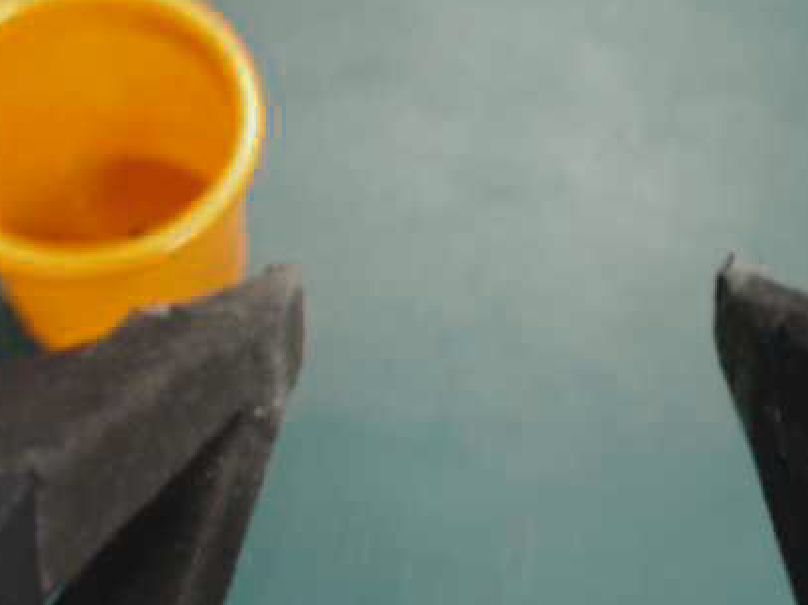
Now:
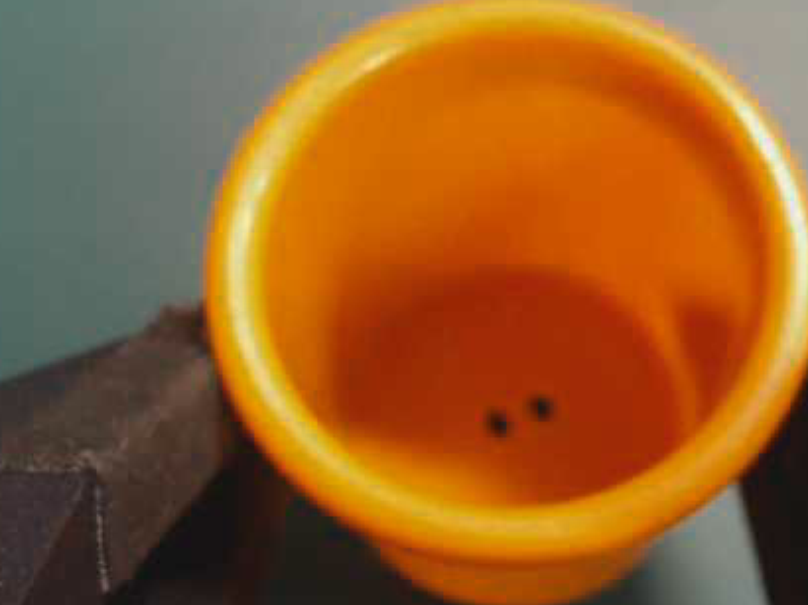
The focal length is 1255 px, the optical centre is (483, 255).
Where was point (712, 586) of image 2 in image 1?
[341, 329]
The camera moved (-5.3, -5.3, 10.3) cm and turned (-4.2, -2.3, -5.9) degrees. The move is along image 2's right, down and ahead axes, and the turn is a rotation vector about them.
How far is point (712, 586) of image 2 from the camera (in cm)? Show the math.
Same point in image 1: (341, 329)
Lens distortion: small
Without the rotation = (341, 329) rotated by (4.2, 2.3, 5.9) degrees = (390, 225)
Disparity in y = 225 - 586 = -361 px
Pixels from centre = 225 - 255 = -30 px
Depth = (focal length · move down - pixels from centre · move ahead) / disparity = (1255 · (-5.3) - (-30) · 10.3) / (-361) = (-6651.5 - (-309)) / (-361) = -6342.5 / (-361) = 17.6 cm
